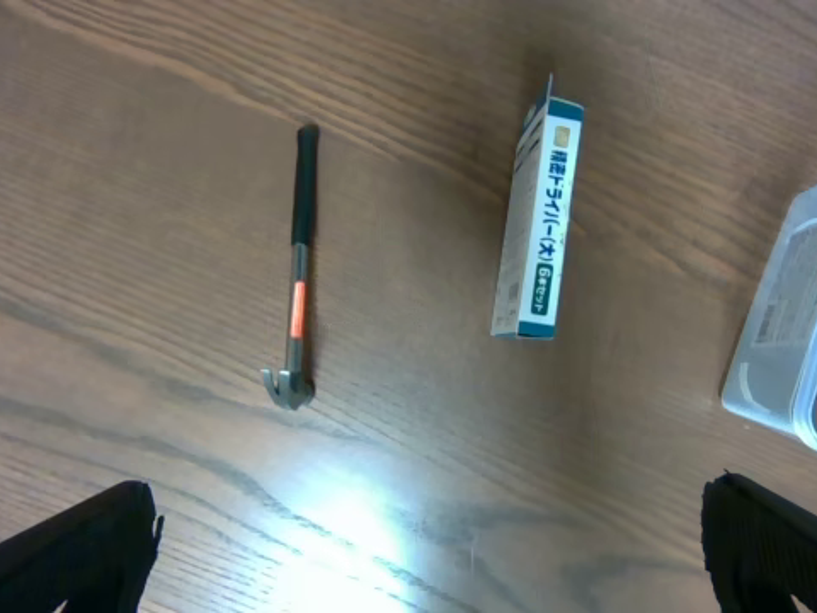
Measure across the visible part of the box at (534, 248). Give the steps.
Actual span ≈ 13.3 cm
Edges: (522, 336), (555, 98)
Span in pixels = √((555 − 522)² + (336 − 98)²) = 240 px
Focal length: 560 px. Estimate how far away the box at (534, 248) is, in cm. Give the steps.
Distance = focal length × actual span / span in pixels = 560 × 13.3 / 240 = 31.0 cm
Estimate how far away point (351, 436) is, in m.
0.366
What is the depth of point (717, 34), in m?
0.396
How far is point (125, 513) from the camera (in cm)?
8.7
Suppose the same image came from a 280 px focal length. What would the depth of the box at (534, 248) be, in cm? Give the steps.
Distance = focal length × actual span / span in pixels = 280 × 13.3 / 240 = 15.5 cm
